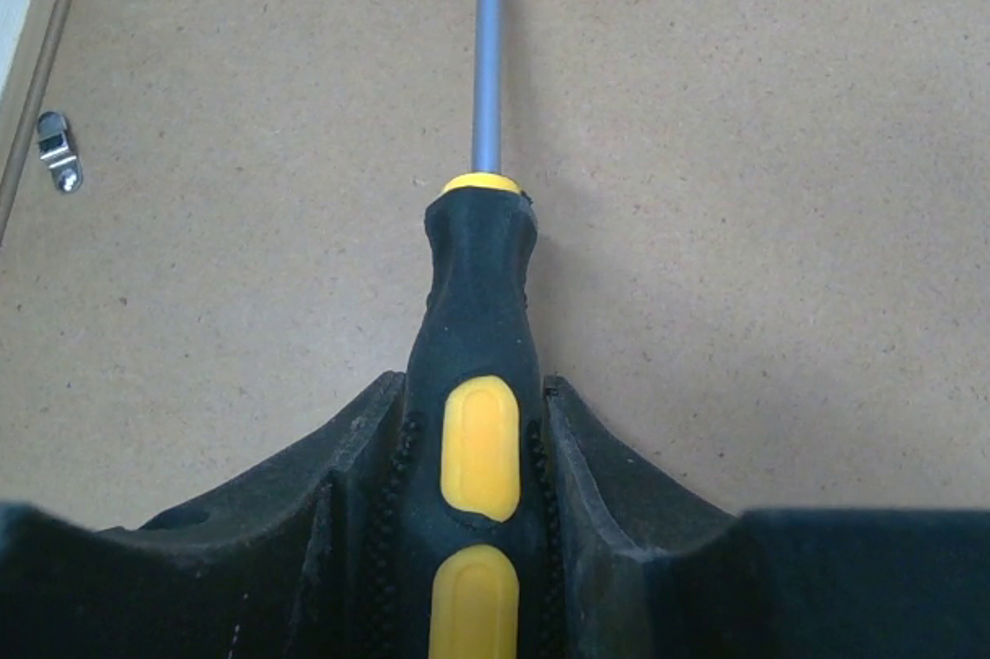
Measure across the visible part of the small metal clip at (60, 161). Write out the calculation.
True span ≈ 2.2 cm
Edges: (45, 112), (69, 191)
Span in the image = √((69 − 45)² + (191 − 112)²) = 83 px
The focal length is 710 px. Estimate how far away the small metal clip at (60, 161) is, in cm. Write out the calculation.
Depth = focal length × true span ÷ span in the image = 710 × 2.2 ÷ 83 = 18.8 cm
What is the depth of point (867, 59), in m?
0.163
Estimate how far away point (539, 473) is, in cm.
9.1
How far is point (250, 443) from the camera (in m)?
0.159
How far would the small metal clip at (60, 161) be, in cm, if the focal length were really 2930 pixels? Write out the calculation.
Depth = focal length × true span ÷ span in the image = 2930 × 2.2 ÷ 83 = 77.7 cm
